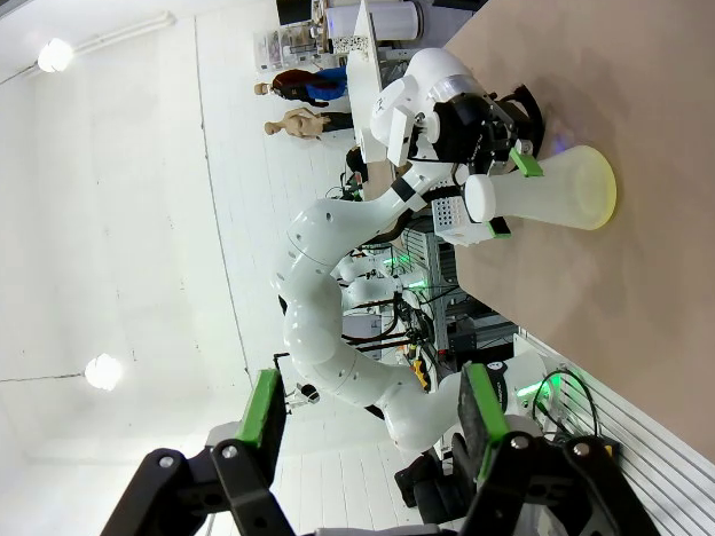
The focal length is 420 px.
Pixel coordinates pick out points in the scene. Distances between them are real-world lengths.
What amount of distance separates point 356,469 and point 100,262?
347.9 cm

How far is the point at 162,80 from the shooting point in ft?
12.689

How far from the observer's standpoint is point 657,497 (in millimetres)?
487

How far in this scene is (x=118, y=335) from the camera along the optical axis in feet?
13.726

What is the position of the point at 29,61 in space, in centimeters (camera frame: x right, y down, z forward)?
(-376.8, -239.8, 324.5)

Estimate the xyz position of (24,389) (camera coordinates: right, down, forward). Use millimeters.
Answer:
(-3642, 1319, 3351)

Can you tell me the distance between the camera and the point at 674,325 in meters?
0.343

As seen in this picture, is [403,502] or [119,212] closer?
[403,502]

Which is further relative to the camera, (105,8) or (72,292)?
(72,292)

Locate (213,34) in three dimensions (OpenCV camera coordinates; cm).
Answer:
(-157.4, -256.4, 387.6)

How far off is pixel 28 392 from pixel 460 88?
16.404 ft

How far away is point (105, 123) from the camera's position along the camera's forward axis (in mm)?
3822

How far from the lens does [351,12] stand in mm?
2872

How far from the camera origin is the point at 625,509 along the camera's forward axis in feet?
0.230

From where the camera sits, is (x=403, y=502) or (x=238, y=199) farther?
(x=238, y=199)

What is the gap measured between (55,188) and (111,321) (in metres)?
1.686

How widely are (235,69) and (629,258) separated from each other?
446.3 cm

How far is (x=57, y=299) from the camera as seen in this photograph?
3.963 m

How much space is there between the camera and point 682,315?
0.329 m

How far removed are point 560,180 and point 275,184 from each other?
13.222 feet

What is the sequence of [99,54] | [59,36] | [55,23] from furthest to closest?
[99,54] → [59,36] → [55,23]

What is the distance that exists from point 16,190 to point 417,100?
494.3 centimetres

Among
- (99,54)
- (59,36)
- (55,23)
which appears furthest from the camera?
(99,54)
